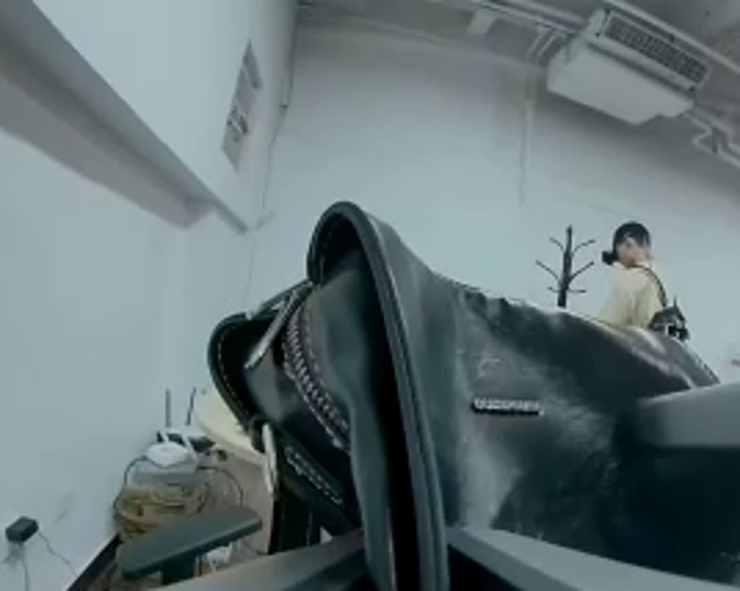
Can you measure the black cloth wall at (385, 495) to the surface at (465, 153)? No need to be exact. no black cloth wall in this image
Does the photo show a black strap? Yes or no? yes
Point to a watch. not in view
